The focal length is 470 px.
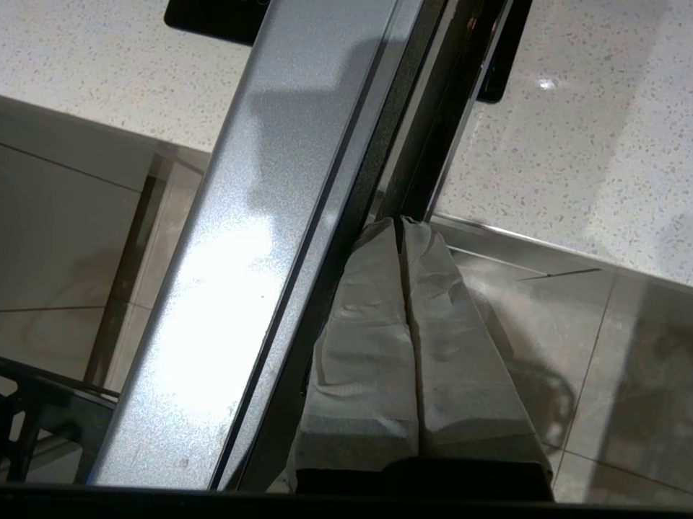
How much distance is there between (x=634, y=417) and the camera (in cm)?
103.6

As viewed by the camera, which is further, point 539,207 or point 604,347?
point 604,347

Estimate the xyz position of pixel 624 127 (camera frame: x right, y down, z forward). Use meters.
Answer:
(0.204, -0.097, 0.336)

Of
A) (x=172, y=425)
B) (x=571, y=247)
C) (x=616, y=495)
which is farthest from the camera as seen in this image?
(x=616, y=495)

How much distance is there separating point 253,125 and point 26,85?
0.464m

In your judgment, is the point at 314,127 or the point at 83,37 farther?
the point at 83,37

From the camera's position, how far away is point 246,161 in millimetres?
96

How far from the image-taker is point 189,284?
0.318 ft

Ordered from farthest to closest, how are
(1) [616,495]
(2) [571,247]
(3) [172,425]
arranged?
1. (1) [616,495]
2. (2) [571,247]
3. (3) [172,425]

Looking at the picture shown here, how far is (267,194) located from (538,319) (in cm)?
110.4

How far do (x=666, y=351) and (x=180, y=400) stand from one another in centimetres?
119.5

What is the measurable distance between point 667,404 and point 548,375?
0.832ft

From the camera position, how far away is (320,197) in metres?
0.094

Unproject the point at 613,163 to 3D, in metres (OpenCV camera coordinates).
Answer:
(0.197, -0.071, 0.337)

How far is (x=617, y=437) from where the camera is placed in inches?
41.21

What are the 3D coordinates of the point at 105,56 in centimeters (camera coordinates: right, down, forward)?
(-22.0, -18.5, 42.3)

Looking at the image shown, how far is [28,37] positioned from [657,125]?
0.550 m

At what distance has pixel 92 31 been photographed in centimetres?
42.7

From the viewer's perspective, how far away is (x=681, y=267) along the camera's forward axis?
12.88 inches

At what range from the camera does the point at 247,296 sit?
0.312 ft

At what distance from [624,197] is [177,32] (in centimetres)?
39.3

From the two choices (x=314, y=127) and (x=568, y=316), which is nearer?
(x=314, y=127)

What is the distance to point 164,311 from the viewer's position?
9.8 cm
